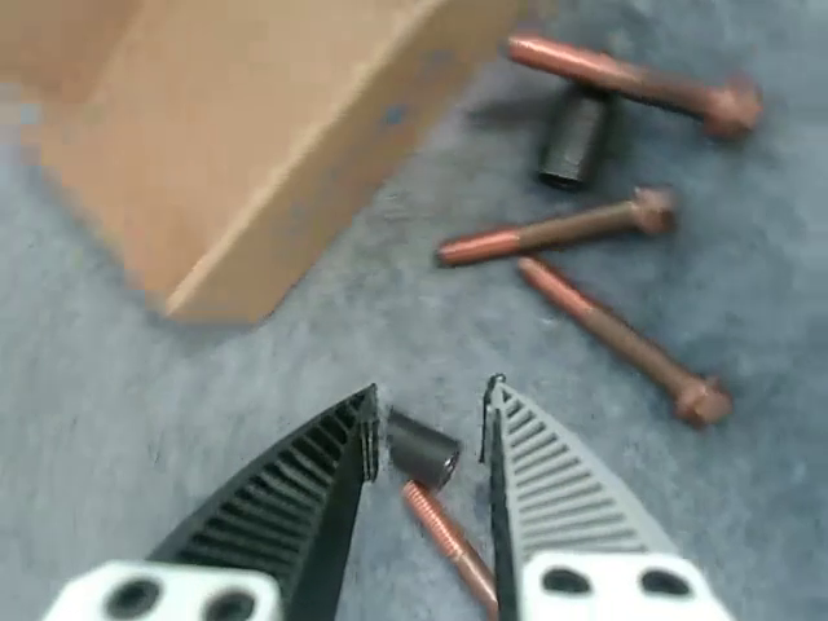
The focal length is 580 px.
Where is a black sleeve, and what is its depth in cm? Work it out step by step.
Pixel: (426, 448)
Edges: (405, 472), (428, 426)
Span in pixels = sqrt((428 - 405)^2 + (472 - 426)^2) = 51 px
True span: about 1.8 cm
Depth = focal length * true span / span in pixels = 580 * 1.8 / 51 = 20.5 cm
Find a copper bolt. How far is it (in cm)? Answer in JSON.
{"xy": [449, 538], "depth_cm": 19.5}
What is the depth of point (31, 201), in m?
0.29
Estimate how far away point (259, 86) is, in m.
0.24
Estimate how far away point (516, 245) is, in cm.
19.3
